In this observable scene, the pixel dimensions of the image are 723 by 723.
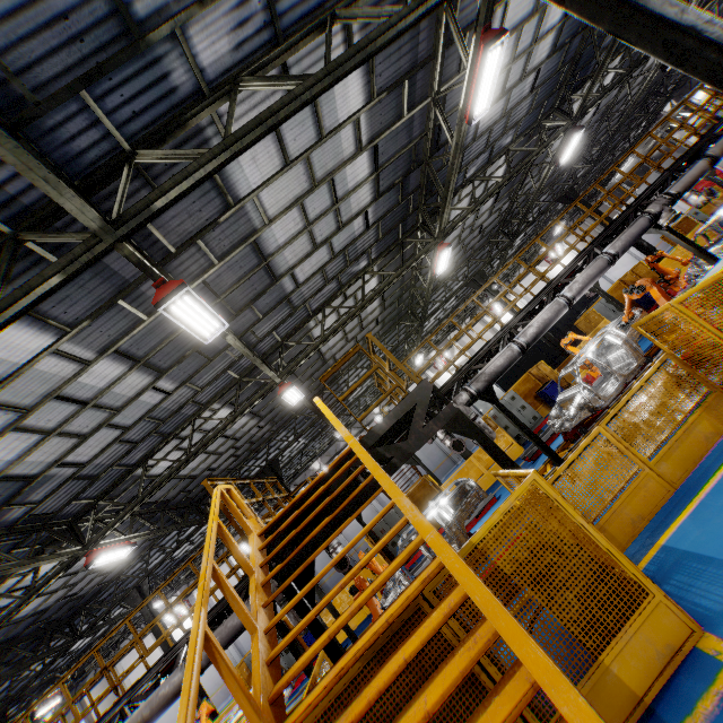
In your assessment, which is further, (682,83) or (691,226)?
(682,83)

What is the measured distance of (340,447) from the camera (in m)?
33.6

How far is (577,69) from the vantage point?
13.8 m

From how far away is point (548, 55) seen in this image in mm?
11539

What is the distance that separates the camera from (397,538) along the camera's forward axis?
17328mm

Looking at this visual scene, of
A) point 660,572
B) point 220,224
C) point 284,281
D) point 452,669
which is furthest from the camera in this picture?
point 284,281

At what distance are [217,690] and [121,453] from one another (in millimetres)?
29888

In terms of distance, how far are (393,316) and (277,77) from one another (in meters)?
14.6

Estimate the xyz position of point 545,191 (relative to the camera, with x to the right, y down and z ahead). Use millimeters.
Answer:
(11394, -10553, 22438)

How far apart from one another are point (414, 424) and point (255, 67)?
6104 mm

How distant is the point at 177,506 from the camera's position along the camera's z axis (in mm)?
16703

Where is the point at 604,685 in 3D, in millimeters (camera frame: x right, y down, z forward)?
(2578, 3427, 3828)

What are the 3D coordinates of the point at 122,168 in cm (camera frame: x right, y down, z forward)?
(-341, -275, 516)

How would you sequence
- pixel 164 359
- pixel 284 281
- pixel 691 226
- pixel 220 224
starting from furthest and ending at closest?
pixel 691 226 → pixel 284 281 → pixel 164 359 → pixel 220 224

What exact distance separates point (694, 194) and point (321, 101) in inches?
734

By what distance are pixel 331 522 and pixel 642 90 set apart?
25.1 meters

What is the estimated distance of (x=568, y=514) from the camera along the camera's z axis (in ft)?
14.2

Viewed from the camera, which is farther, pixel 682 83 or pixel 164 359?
pixel 682 83

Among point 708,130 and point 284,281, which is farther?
point 708,130

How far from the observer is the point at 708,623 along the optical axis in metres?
3.91

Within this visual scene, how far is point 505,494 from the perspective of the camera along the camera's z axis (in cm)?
1364

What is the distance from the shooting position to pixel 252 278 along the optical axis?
29.9 ft

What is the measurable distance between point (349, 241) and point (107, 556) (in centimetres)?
1250
